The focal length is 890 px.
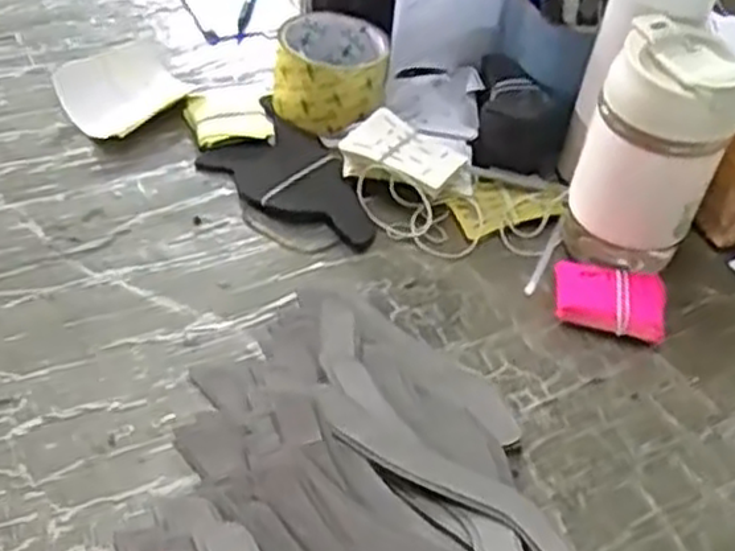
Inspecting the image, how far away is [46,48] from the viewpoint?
0.763 meters

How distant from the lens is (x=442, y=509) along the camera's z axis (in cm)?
44.6

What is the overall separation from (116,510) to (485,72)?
434 millimetres

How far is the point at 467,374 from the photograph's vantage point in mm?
538

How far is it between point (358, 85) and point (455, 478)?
1.081 ft

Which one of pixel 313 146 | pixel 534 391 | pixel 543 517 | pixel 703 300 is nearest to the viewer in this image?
pixel 543 517

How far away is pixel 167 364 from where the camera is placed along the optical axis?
52.8 centimetres

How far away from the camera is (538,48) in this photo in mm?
675

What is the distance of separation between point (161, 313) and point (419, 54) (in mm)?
316

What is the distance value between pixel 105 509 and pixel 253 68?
439 mm

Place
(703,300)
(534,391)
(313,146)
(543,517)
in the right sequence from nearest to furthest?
(543,517) < (534,391) < (703,300) < (313,146)

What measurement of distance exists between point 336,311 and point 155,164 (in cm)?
20.9

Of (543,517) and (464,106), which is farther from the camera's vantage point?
(464,106)

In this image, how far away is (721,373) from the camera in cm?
56.7

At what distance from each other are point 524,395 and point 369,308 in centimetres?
10.8

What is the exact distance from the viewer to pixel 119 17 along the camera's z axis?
80.3 centimetres

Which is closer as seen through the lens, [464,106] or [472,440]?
[472,440]

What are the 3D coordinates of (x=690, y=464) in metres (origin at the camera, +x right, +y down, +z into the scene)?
(0.185, 0.109, 0.514)

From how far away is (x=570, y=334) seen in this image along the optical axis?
22.73 inches

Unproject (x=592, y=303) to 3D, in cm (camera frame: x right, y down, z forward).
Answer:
(14.5, 1.8, 58.0)

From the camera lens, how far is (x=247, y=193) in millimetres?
637

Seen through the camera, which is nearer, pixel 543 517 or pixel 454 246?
pixel 543 517

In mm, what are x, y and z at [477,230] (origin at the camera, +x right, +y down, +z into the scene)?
(78, -31, 635)
